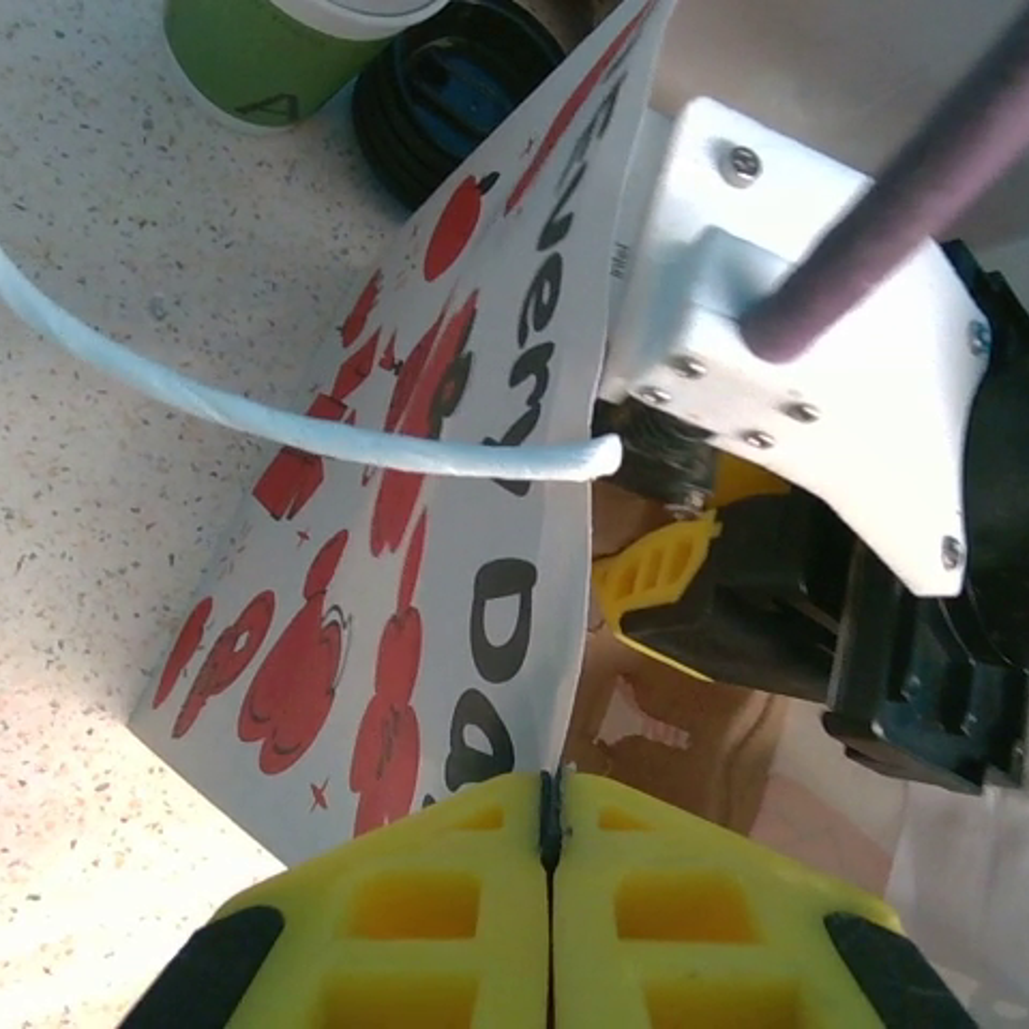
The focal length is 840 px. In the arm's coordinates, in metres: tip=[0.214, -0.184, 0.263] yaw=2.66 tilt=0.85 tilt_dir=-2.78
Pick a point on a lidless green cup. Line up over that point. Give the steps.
Lidless green cup: at (266, 63)
Where the gripper would land: (385, 765)
Error right in the picture ≈ 0.020 m (measured parallel to the ground, though from here the point appears left of the landing spot)
Error up in the picture ≈ 0.209 m
Picture right, in the arm's axes = (cos(yaw), sin(yaw)) = (cos(2.66), sin(2.66)) = (-0.886, 0.463)
Picture up, in the arm's axes = (-sin(yaw), cos(yaw)) = (-0.463, -0.886)
Move = error right · picture right + error up · picture up = 0.020 · (-0.886, 0.463) + 0.209 · (-0.463, -0.886) = (-0.114, -0.176) m
Target = tip + move = (0.214, -0.184) + (-0.114, -0.176) = (0.100, -0.360) m
Distance to move = √((-0.114)² + (-0.176)²) = 0.210 m
Lined up already (within 0.02 m)? 0.210 ≥ 0.02, so no
